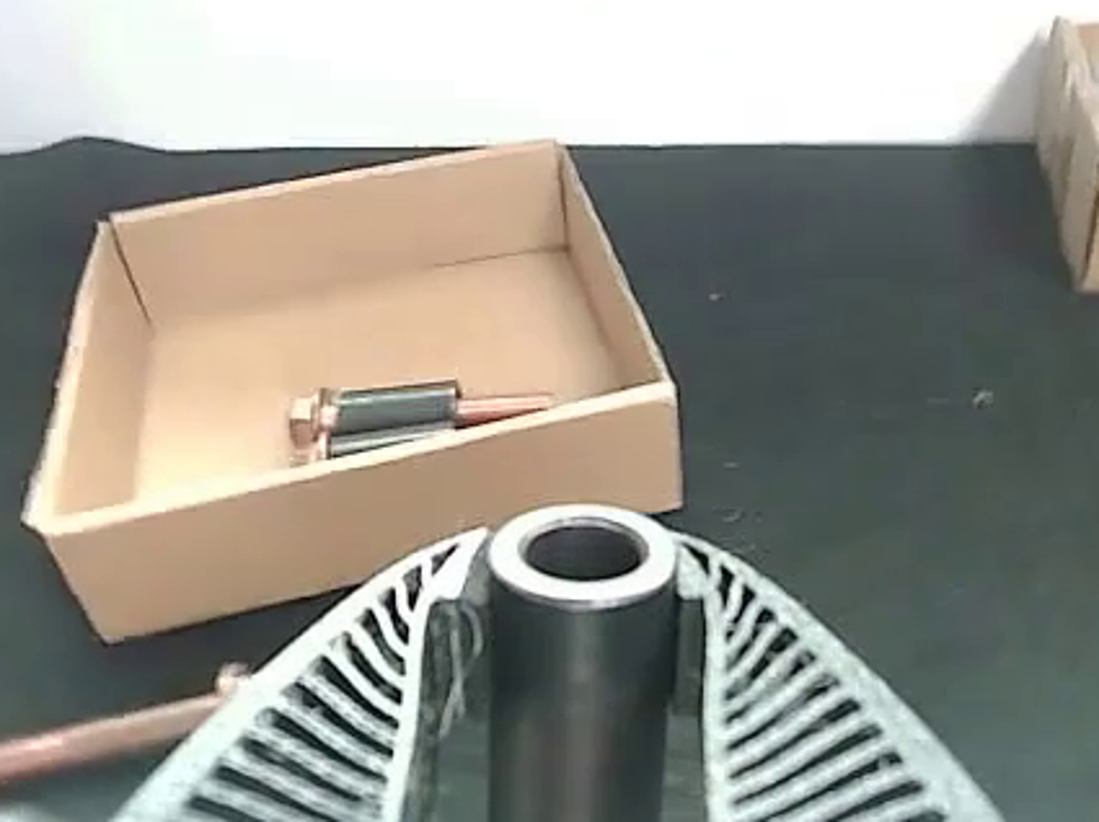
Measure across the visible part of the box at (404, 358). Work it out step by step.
True size ≈ 16.1 cm
Edges: (46, 443), (635, 304)
Apparent size = √((635 − 46)² + (443 − 304)²) = 605 px
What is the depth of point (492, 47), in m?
0.480
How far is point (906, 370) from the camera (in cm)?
36.1
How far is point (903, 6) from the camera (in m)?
0.452
